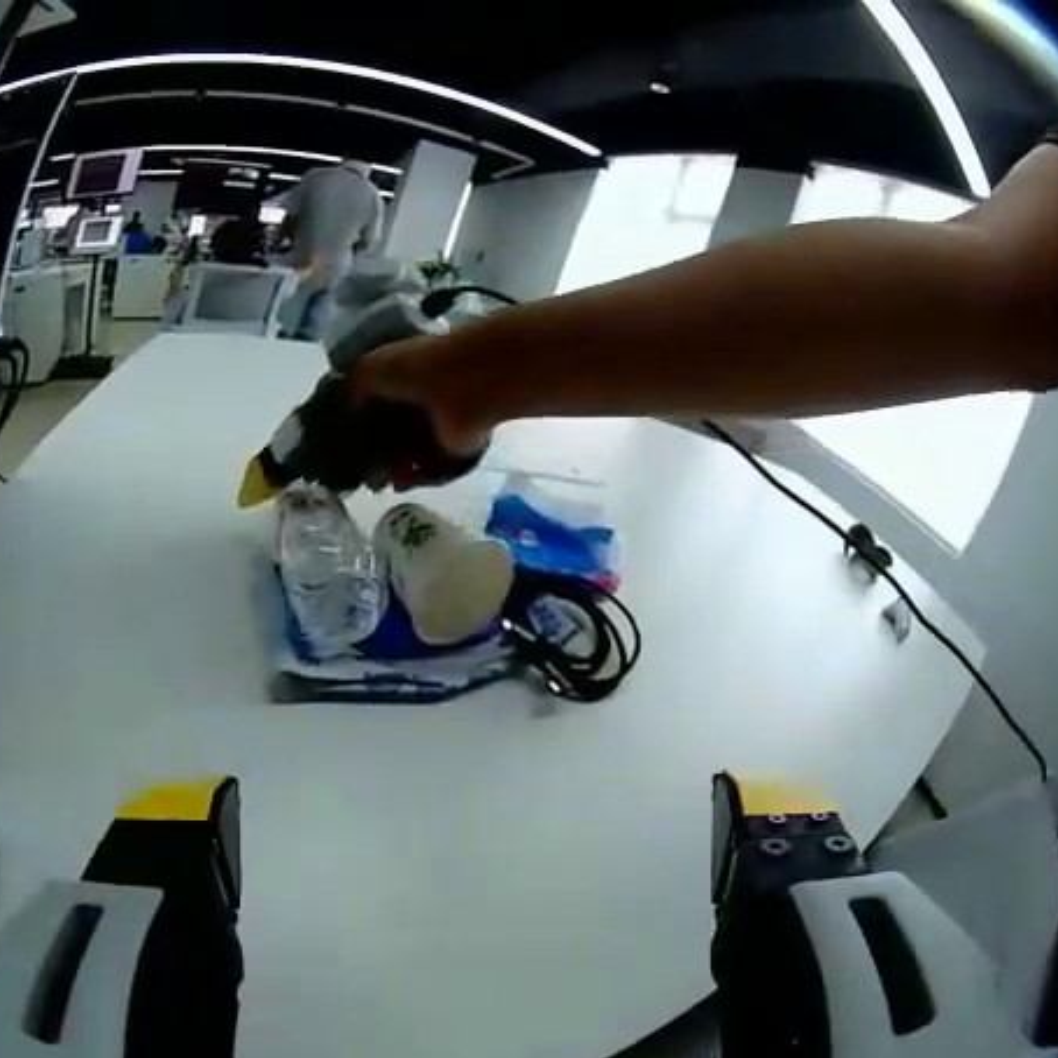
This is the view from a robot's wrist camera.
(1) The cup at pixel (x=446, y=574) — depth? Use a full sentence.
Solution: In this image, the depth of the cup at pixel (x=446, y=574) is roughly 27.9 cm.
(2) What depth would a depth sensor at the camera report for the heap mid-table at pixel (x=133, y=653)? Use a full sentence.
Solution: The photo places the heap mid-table at pixel (x=133, y=653) at a depth of 23.8 cm.
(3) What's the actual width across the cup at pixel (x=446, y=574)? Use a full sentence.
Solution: To fit around the cup at pixel (x=446, y=574), the fingers should spread 8.8 cm.
